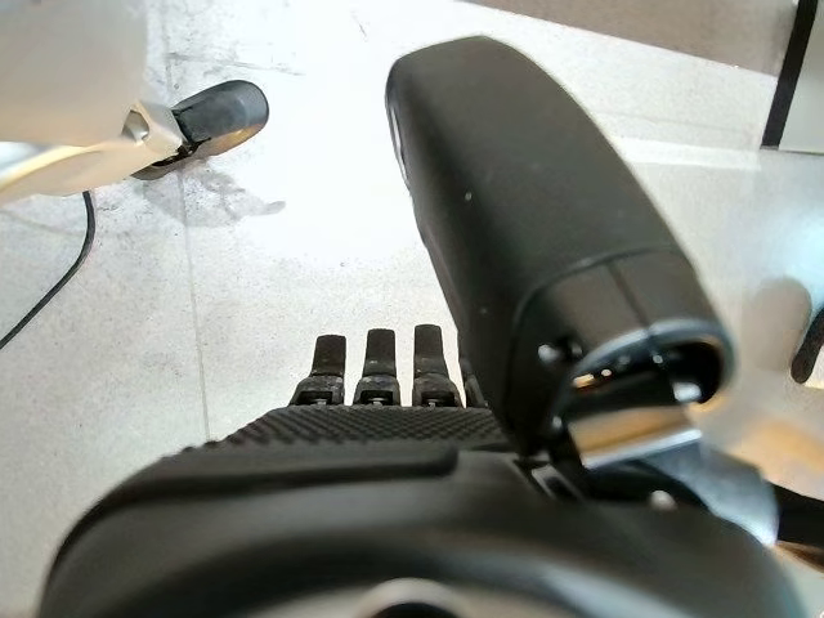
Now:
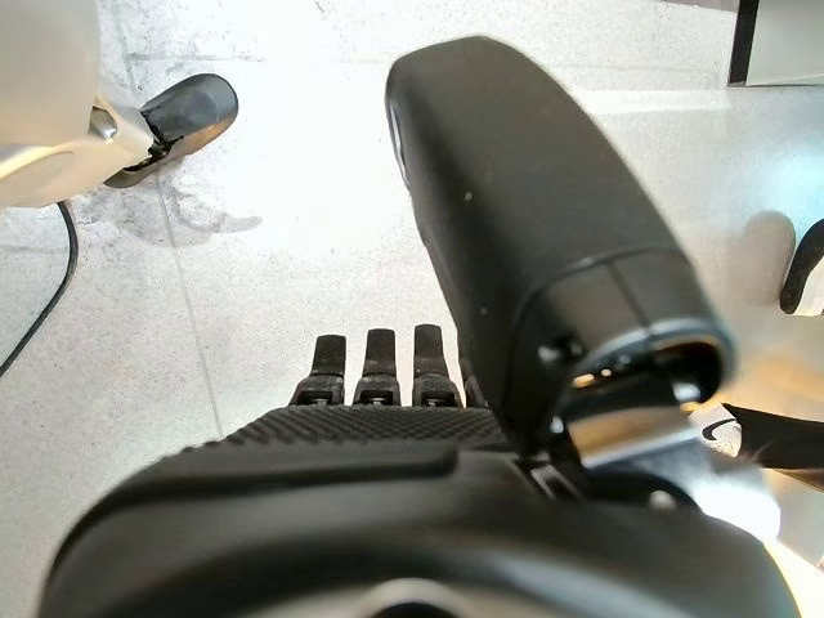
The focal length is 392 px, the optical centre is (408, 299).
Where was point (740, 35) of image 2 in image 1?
[779, 100]
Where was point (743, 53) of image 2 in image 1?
[779, 118]
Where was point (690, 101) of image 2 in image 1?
[720, 159]
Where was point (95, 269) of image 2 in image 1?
[108, 255]
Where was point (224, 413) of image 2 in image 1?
[213, 411]
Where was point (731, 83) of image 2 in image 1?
[764, 146]
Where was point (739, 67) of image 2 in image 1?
[774, 131]
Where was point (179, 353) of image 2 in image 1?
[178, 346]
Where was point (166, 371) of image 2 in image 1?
[163, 362]
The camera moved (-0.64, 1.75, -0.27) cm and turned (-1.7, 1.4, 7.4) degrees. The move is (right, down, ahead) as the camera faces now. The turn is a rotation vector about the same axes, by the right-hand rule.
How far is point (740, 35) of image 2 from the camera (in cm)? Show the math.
In image 1: (779, 100)
Lens distortion: small
Corrected for the turn = (779, 100) rotated by (1.7, -1.4, -7.4) degrees = (738, 44)
Disparity in y = 44 − 35 = 9 px, too small to triangulate
Depth by eye ≈ 74.7 cm
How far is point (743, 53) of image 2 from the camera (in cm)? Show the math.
In image 1: (779, 118)
Lens distortion: small
Corrected for the turn = (779, 118) rotated by (1.7, -1.4, -7.4) degrees = (740, 62)
Disparity in y = 62 − 53 = 9 px, too small to triangulate
Depth by eye ≈ 75.4 cm
